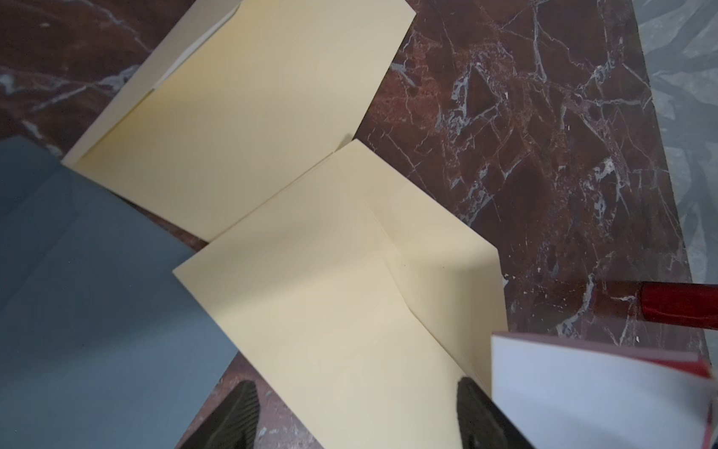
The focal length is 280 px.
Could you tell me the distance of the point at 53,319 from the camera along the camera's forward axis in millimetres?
120

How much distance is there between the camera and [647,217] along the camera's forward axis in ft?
1.273

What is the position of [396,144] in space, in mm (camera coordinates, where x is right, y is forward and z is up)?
(27, 212, 55)

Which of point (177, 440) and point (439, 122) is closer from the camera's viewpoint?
point (177, 440)

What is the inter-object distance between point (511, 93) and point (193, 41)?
0.880ft

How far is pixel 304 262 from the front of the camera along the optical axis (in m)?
0.171

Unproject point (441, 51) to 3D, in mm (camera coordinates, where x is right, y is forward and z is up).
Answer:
(69, 243, 135)

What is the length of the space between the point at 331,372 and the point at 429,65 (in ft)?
0.745

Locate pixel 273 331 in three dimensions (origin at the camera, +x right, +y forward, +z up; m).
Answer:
(-0.048, 0.159, -0.056)

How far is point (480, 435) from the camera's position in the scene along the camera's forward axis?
7.5cm

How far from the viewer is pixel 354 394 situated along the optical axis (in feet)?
0.581

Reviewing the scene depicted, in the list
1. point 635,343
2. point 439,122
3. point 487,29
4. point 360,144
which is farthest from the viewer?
point 635,343

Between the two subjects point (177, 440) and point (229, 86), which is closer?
point (177, 440)

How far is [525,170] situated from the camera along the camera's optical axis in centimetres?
27.8

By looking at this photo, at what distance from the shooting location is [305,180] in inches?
6.95

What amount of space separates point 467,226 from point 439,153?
0.060 m

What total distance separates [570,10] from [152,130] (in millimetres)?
458

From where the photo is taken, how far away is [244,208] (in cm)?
15.9

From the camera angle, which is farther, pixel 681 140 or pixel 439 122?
pixel 681 140

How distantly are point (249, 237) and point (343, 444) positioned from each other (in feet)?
0.424

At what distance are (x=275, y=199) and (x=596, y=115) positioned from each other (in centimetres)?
40.0

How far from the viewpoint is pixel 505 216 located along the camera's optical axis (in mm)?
258

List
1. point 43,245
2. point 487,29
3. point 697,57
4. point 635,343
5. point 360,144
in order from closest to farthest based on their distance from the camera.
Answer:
1. point 43,245
2. point 360,144
3. point 487,29
4. point 635,343
5. point 697,57
